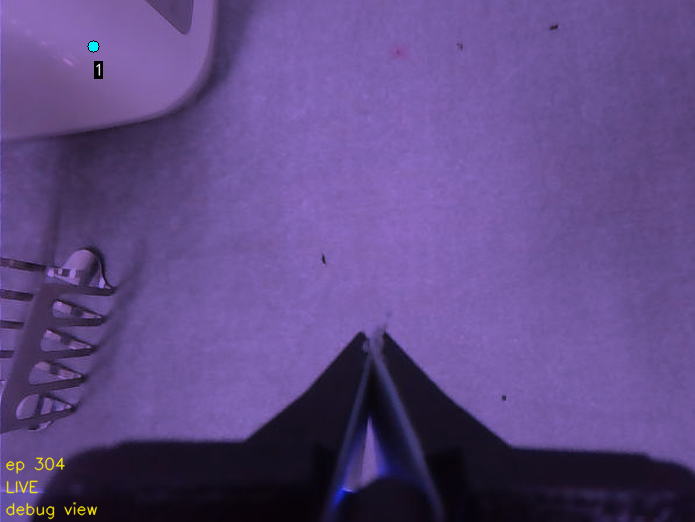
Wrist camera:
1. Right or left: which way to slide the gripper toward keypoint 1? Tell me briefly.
From what I can see, left.
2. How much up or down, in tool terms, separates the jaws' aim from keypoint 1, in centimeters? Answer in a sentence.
You need 6.8 centimetres up.
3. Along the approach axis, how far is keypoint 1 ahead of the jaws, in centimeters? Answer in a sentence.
It's 15.6 centimetres.
